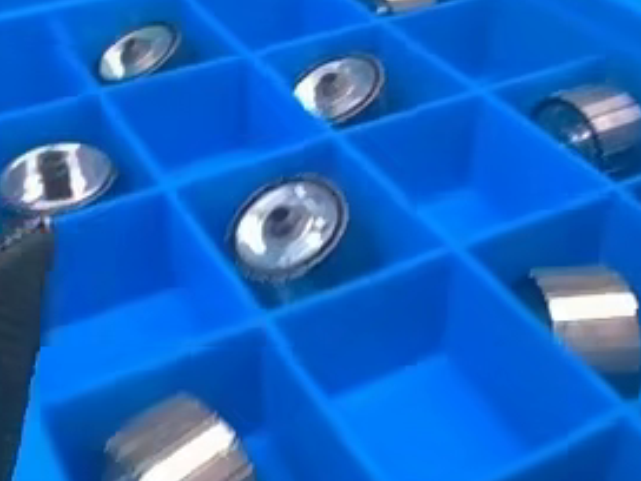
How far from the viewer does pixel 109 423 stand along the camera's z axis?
0.647 ft

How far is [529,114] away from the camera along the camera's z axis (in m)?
0.30

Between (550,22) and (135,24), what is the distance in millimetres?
147

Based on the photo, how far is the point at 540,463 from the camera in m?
0.18

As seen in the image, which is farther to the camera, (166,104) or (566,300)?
(166,104)

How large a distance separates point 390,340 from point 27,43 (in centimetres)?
17.1

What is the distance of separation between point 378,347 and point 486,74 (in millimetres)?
155

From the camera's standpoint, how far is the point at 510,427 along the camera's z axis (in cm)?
22.4

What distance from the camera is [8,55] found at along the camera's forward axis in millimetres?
310

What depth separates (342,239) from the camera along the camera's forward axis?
0.802 ft

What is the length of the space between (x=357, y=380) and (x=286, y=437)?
3.0 centimetres

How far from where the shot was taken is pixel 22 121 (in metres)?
0.27

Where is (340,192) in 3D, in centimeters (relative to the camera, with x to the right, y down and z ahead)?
(0.5, -1.3, 25.0)

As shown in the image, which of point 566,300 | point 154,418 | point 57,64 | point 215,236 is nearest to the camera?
point 154,418

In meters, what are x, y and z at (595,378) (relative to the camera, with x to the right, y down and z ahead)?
(0.057, 0.029, 0.200)

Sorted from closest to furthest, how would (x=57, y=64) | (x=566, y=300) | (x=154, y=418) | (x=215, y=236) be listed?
(x=154, y=418), (x=566, y=300), (x=215, y=236), (x=57, y=64)

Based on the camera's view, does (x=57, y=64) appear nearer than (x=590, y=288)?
No

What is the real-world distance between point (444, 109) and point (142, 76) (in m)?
0.10

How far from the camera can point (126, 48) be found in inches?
12.77

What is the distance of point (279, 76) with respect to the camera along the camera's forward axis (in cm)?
30.8

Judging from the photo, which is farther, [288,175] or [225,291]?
[288,175]

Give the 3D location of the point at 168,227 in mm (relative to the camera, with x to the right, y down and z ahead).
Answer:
(-41, -4, 248)

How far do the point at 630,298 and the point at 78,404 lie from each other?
0.13 meters
